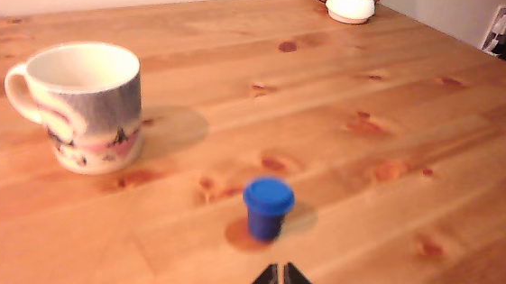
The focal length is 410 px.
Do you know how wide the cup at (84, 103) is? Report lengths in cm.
roughly 11.1 centimetres
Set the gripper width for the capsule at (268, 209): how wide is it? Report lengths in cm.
3.0 centimetres, roughly.
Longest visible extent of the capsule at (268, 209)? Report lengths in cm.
Somewhere around 4.9 centimetres.
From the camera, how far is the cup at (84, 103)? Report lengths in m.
The depth is 0.292 metres.
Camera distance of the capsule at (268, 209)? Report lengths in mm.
Around 275 millimetres.
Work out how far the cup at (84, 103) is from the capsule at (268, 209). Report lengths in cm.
Close to 15.2 centimetres.
